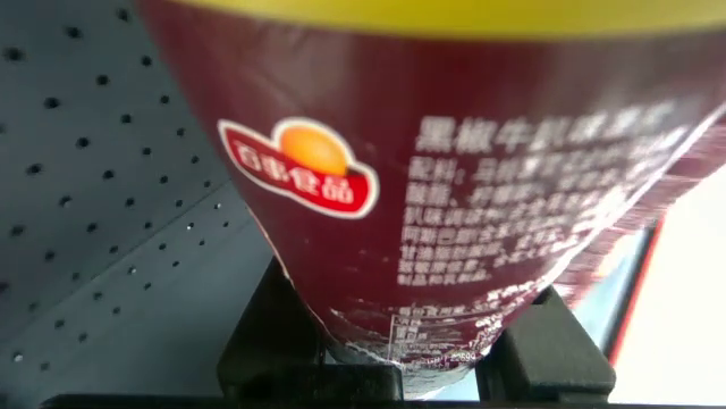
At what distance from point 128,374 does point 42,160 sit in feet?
0.628

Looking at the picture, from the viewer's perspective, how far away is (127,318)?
10.68 inches

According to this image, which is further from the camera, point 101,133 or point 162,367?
point 162,367

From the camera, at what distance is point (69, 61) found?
0.567ft

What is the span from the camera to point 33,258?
0.202 m

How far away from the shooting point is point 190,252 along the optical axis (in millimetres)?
293

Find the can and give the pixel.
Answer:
[455,194]

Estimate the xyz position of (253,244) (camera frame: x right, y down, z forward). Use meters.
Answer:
(-0.102, 0.033, 0.347)

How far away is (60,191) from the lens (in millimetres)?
197

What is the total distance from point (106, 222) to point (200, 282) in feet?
0.341

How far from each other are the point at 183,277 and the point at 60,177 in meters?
0.128

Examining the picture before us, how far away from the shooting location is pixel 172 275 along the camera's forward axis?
11.38 inches

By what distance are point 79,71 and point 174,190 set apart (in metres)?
0.095

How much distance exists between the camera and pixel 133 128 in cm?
21.2

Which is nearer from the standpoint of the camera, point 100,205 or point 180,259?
point 100,205

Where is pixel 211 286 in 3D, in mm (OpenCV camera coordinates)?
(-133, 68, 324)

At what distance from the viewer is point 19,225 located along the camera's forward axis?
0.190 m
